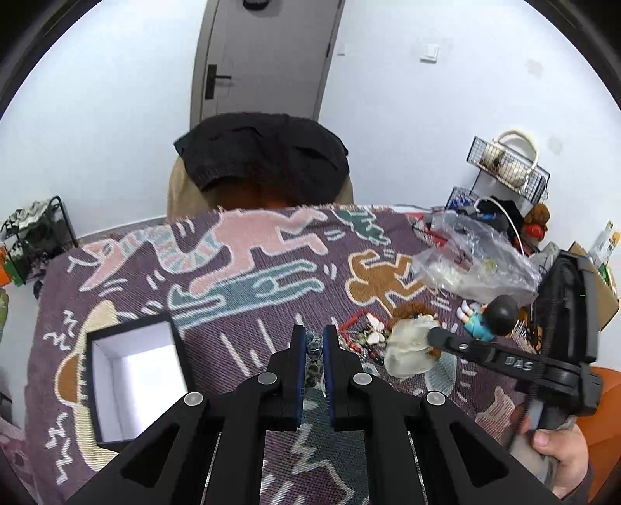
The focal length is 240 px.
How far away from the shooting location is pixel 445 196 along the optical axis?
83.6 centimetres

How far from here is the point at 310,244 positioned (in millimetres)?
415

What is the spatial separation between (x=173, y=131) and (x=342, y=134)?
3.486 ft

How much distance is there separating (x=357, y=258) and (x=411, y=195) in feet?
2.52

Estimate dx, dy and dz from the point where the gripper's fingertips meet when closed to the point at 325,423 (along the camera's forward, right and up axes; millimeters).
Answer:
(74, 13, -119)

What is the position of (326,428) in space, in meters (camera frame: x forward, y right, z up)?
(0.200, 0.014, -0.157)

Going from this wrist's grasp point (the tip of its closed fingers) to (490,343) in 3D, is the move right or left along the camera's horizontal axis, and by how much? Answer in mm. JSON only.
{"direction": "right", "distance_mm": 135}

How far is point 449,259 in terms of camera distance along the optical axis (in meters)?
0.41

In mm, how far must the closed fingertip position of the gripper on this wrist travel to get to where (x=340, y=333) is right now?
168

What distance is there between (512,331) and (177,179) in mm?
802

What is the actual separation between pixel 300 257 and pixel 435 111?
0.91 m

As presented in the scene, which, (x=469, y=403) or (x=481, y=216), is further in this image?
(x=481, y=216)

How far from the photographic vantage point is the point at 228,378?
22.1 cm

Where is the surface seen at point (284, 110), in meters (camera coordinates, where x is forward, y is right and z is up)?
(1.353, -0.190, 1.082)

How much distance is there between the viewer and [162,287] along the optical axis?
11.23 inches

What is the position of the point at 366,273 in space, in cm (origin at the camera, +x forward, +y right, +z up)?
(38.3, 8.9, -0.6)

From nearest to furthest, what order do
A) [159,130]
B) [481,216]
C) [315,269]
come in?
[315,269] < [481,216] < [159,130]

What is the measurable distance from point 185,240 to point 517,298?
1.880ft

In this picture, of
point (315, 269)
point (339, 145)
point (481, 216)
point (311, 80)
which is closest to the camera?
point (315, 269)

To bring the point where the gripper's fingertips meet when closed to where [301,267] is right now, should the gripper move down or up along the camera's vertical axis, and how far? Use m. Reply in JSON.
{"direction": "up", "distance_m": 0.039}

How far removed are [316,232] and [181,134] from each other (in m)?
1.33

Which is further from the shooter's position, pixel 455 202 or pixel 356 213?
pixel 455 202

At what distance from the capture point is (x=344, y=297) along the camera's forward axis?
0.34 metres

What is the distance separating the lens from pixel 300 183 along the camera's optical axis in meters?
0.59

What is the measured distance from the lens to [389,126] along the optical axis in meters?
0.98

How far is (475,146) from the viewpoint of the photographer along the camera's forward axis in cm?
54.0

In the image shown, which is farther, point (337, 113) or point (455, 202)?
point (337, 113)
